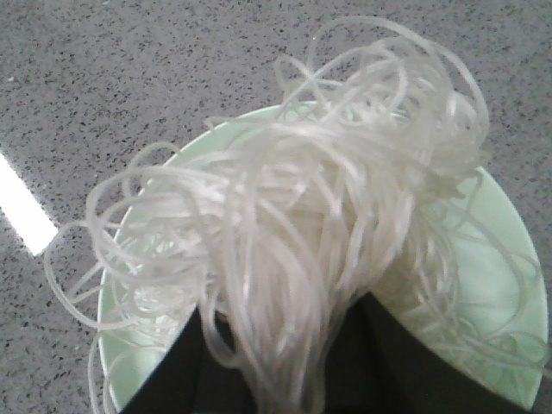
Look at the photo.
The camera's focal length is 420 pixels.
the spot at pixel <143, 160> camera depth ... 23.6 cm.
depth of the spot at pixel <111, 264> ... 14.1 cm.
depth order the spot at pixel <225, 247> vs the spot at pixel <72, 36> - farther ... The spot at pixel <72, 36>.
